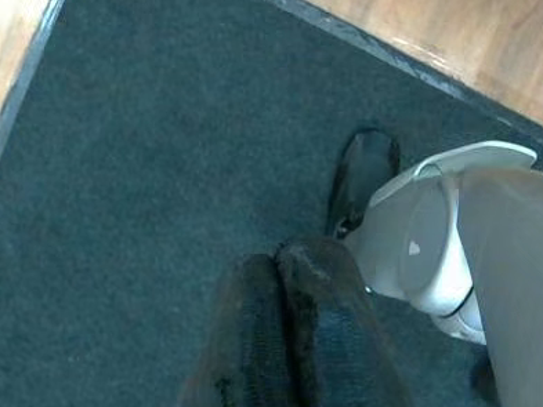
How far does the dark grey floor mat at 105,233 lie from the point of view of this shot (cm)? Leave out the unit. Answer: 64
So which is further, point 315,386 or point 115,101? Answer: point 115,101
What's the distance between the dark grey floor mat at 105,233 and point 429,33 (cm)? Leave out the unit. Answer: 44
Point 257,228 is how far from point 115,101 (cm)? Leave out the unit. Answer: 22
What's the distance from my viewpoint to point 429,33 (cm)? Leave out the unit. Answer: 64
Please verify whether the lens is less than 80 cm from point 496,13. Yes or no? Answer: yes
How far into the scene is point 160,102, counting from the camera (cm)? Leave out the unit. Answer: 63
